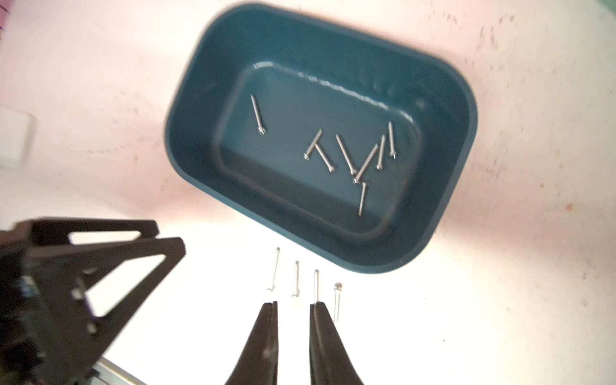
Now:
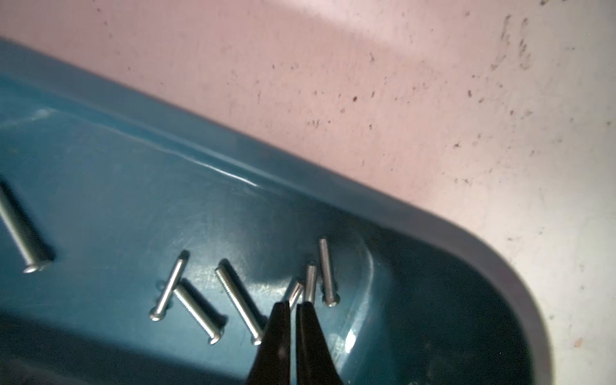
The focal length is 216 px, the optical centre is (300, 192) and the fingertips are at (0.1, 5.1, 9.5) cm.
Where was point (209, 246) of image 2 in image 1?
[333, 128]
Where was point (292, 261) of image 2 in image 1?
[373, 136]
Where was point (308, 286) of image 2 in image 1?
[382, 147]
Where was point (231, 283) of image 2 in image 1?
[342, 144]
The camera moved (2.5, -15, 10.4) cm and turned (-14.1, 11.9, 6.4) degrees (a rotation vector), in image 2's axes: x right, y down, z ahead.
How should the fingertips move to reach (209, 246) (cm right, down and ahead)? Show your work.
Same point in image 1: (333, 128)
Lens distortion: small
Without the rotation = (333, 128) rotated by (14.1, -11.9, -6.4) degrees = (278, 64)
Shift in y = 64 − 246 = -182 px
Pixels from centre = 64 − 192 = -128 px
Depth = (focal length × move down − pixels from centre × move ahead) / shift = (216 × (-15) − (-128) × 10.4) / (-182) = (-3240 − (-1331.2)) / (-182) = -1908.8 / (-182) = 10.5 cm
Right of the camera = (x − centre x) × depth / focal length = (209 − 300) × 10.5 / 216 = -4.4 cm
Down from the camera = (y − centre y) × depth / focal length = (246 − 192) × 10.5 / 216 = 2.6 cm
From the fingertips = (right, down, depth) − fingertips = (-4.4, 2.6, 10.5) − (0.1, 5.1, 9.5) = (-4.5, -2.5, 1.0) cm
Between the fingers? no
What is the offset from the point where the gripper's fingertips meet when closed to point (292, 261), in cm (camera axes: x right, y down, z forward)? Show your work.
Same point in image 1: (373, 136)
Lens distortion: small
Without the rotation = (373, 136) rotated by (14.1, -11.9, -6.4) degrees = (320, 72)
Shift in y = 72 − 261 = -189 px
Pixels from centre = 72 − 192 = -120 px
Depth = (focal length × move down − pixels from centre × move ahead) / shift = (216 × (-15) − (-120) × 10.4) / (-189) = (-3240 − (-1248)) / (-189) = -1992 / (-189) = 10.5 cm
Right of the camera ≈ -0.4 cm
Down from the camera ≈ 3.1 cm
From the fingertips = (right, down, depth) − fingertips = (-0.4, 3.1, 10.5) − (0.1, 5.1, 9.5) = (-0.5, -2.0, 1.0) cm
Between the fingers? no
